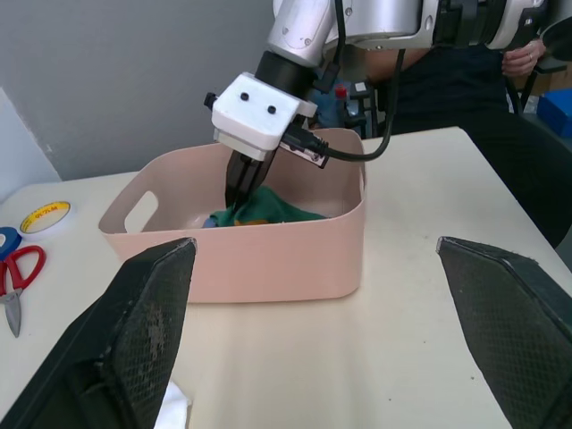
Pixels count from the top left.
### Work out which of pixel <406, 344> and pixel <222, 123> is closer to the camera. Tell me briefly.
Pixel <222, 123> is nearer.

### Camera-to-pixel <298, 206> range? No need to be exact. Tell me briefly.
Roughly 439 mm.

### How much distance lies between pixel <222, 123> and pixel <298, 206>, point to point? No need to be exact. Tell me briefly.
Around 223 mm.

